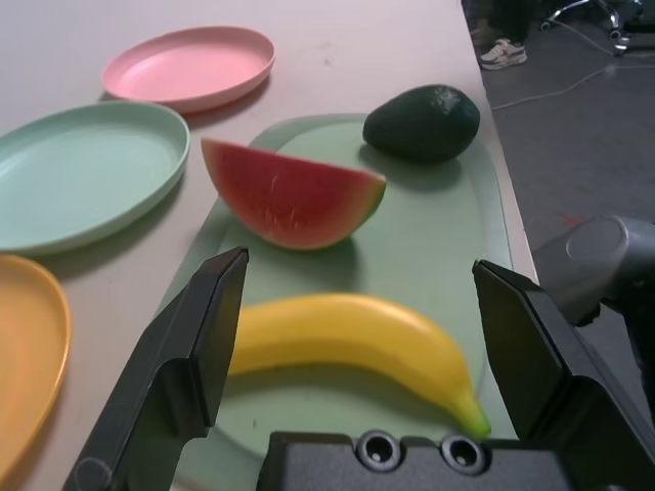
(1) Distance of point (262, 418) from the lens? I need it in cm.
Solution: Roughly 20.8 centimetres
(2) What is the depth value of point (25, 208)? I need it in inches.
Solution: Roughly 12.7 inches
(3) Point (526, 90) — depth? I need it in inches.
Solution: Roughly 74.9 inches
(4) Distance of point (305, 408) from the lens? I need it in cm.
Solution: Roughly 21.0 centimetres
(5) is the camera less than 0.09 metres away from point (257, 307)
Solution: No
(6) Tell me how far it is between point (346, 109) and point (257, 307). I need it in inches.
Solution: Roughly 10.4 inches
